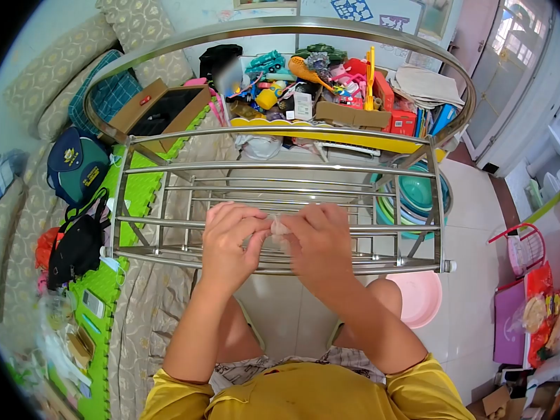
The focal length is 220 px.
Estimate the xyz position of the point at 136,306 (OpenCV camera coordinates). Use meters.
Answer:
(-0.451, 0.295, 0.506)

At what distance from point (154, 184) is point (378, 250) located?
2.501 ft

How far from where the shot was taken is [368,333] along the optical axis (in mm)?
227

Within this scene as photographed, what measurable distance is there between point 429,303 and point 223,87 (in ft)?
4.739

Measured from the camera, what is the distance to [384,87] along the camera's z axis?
0.773m

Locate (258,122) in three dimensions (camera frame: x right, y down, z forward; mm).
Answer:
(-109, -427, 985)

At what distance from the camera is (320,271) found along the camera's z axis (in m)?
0.223

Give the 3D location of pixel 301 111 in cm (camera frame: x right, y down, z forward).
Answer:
(9.9, -48.6, 97.7)

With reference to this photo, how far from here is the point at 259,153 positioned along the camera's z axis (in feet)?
4.117

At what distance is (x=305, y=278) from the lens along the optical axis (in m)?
0.236

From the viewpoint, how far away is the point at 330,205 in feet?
0.857

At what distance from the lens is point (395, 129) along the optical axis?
906 mm

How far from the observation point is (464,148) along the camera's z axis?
4.817 ft

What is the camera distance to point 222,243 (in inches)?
9.05
